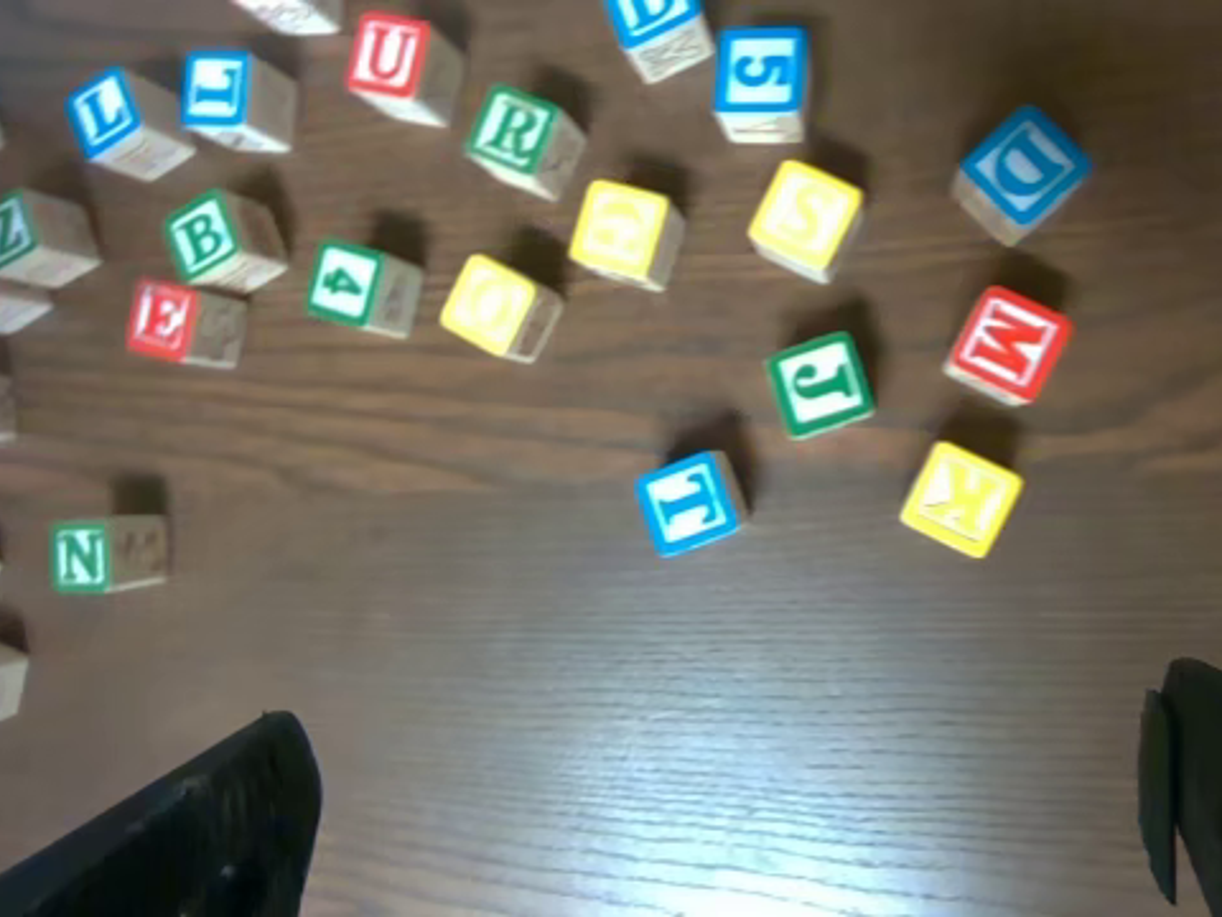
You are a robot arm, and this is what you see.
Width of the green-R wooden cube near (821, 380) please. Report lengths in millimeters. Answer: approximately 31 millimeters
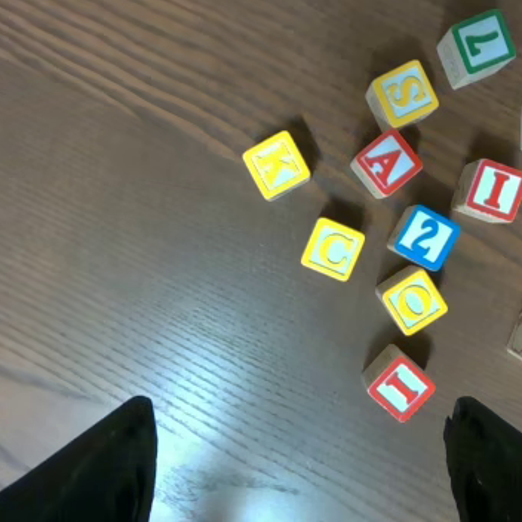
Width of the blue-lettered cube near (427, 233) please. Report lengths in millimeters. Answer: approximately 34 millimeters
